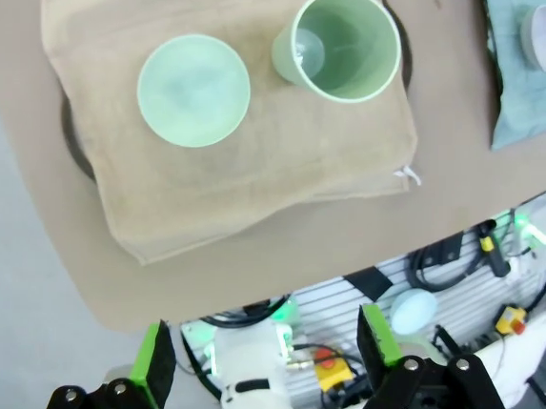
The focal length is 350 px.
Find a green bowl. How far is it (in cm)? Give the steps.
Location: (193, 85)
Edge pixels: (137, 91), (250, 91)
Apparent span = 250 - 137 = 113 px
True span ≈ 12.3 cm
Depth = focal length · true span / apparent span = 350 · 12.3 / 113 = 38.1 cm
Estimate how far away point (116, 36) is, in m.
0.349
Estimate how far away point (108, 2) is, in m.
0.326
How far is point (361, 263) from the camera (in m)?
0.539
